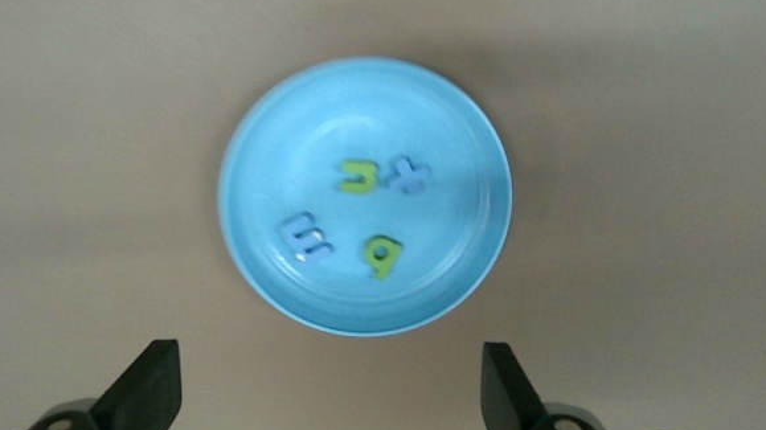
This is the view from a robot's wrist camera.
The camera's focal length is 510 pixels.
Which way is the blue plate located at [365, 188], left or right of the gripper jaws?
Right
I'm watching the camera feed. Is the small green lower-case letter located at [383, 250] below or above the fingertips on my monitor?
Above
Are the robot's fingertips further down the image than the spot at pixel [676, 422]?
No
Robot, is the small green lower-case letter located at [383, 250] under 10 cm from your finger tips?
No
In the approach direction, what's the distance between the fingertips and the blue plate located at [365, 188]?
0.206 m
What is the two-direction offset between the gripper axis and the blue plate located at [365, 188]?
Right: 0.012 m, up: 0.037 m
